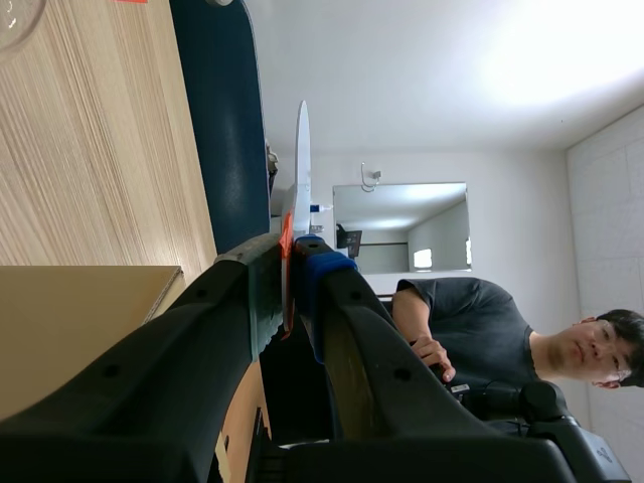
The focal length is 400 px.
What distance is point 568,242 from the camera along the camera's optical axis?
263.7 centimetres

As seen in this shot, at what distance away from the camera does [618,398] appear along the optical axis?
2274 millimetres

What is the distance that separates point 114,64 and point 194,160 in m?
0.193

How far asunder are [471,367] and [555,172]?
2145 millimetres

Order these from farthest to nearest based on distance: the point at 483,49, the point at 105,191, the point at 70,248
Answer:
the point at 483,49 > the point at 105,191 > the point at 70,248

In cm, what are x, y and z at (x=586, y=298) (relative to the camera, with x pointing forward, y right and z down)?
(251.5, 167.1, 38.5)

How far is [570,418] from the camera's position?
88.1cm

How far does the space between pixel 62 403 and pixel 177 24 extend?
1.745 ft

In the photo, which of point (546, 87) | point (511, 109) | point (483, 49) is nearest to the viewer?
point (483, 49)

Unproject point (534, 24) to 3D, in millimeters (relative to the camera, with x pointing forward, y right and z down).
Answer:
(1447, 772, -800)

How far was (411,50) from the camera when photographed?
1.604 metres

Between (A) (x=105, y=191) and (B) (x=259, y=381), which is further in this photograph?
(B) (x=259, y=381)

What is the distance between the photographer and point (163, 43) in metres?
0.425

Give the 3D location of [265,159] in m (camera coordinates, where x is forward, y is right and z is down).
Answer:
(0.632, -0.101, -0.128)

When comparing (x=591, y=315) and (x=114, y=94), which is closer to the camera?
(x=114, y=94)

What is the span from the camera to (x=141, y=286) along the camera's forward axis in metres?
0.177

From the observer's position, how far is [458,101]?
6.640 ft

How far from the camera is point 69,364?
5.41 inches

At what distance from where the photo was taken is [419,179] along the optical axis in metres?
2.725

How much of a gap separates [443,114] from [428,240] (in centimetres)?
128.3

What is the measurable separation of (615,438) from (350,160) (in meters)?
2.372

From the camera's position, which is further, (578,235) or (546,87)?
(578,235)

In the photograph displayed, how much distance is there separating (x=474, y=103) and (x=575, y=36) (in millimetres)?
567
